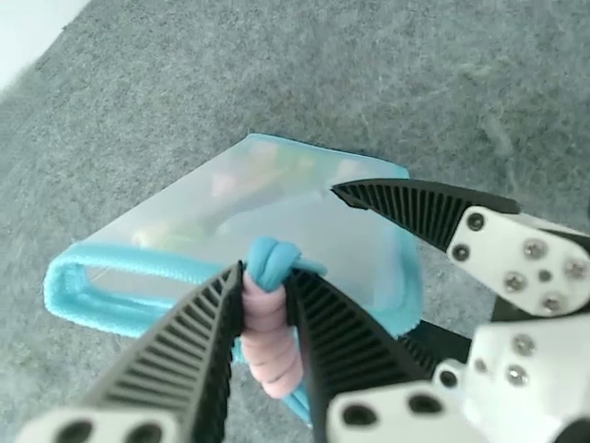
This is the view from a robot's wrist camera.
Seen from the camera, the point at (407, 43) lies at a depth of 300 millimeters.
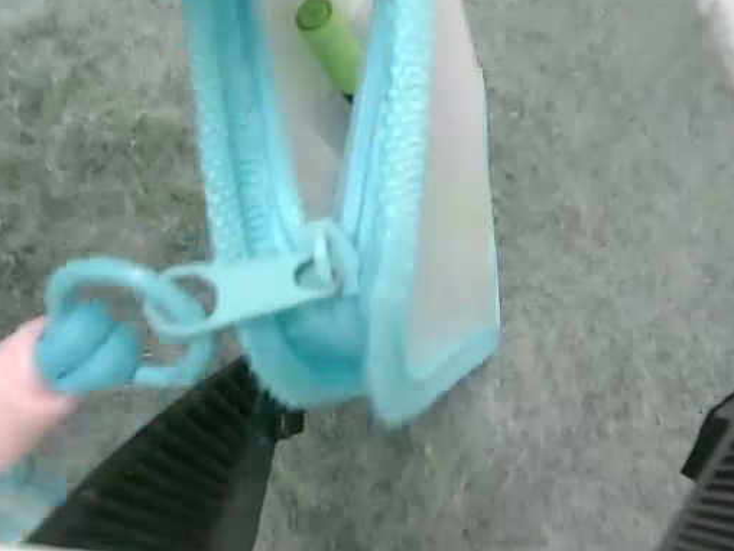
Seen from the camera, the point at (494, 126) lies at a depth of 318 millimeters.
